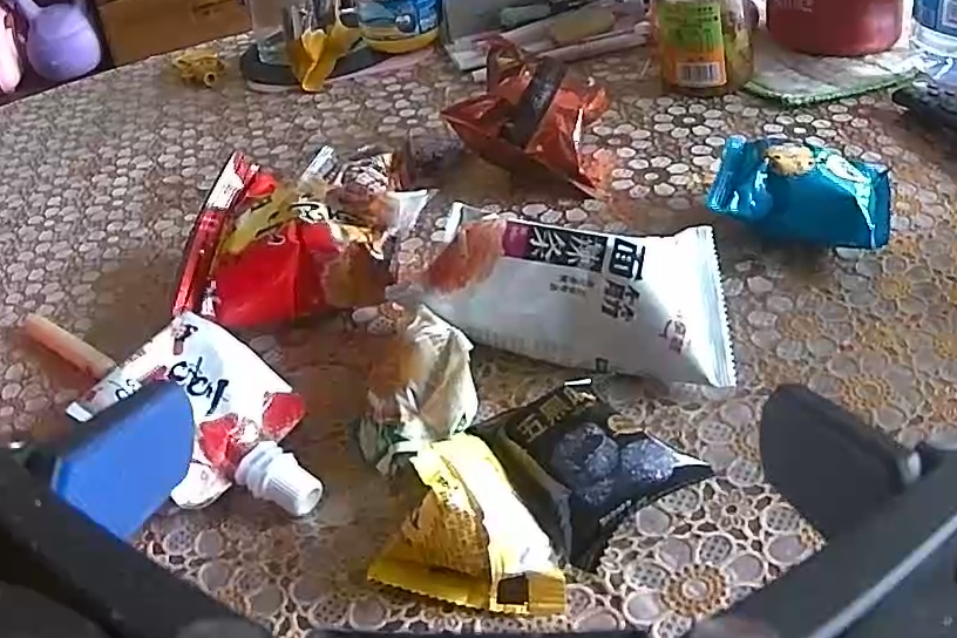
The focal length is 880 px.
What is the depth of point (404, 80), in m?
0.60
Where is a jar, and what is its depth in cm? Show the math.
Position in the image: (705, 35)
Opposite edges: (654, 21), (749, 12)
Apparent size = sqrt((749 - 654)^2 + (21 - 12)^2) = 95 px
Physical size ≈ 5.7 cm
Distance from the camera = focal length * physical size / apparent size = 880 * 5.7 / 95 = 52.8 cm
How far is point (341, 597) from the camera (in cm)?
25.3
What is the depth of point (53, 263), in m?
0.46
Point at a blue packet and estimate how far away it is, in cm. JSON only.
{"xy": [795, 189], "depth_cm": 36.5}
